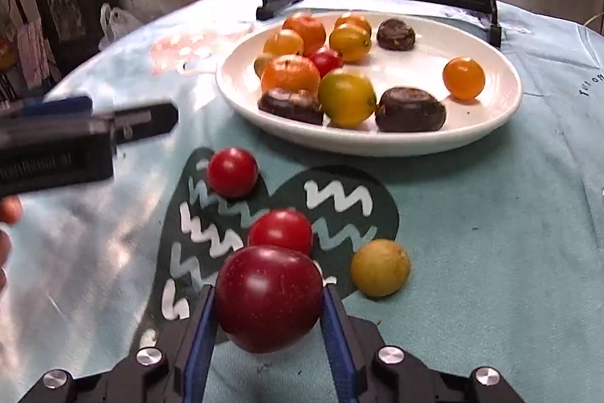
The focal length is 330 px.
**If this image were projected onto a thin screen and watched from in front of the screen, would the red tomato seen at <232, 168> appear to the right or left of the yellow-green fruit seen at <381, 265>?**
left

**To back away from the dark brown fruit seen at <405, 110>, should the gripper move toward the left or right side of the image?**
left

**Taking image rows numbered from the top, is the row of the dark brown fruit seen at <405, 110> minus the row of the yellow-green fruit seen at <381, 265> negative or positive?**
negative

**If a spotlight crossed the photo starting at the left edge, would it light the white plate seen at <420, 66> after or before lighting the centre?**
after

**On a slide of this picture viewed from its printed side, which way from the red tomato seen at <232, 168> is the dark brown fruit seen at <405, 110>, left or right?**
right

